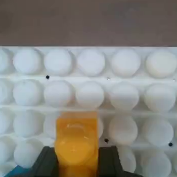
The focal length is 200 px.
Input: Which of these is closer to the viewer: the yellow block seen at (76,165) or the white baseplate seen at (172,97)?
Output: the yellow block
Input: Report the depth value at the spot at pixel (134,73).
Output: around 17.5 cm
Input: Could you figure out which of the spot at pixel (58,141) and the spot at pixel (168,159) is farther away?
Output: the spot at pixel (168,159)
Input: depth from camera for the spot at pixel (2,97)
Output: around 19.6 cm
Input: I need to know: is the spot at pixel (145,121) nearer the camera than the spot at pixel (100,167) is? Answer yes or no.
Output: no
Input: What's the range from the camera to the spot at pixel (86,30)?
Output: around 21.7 cm
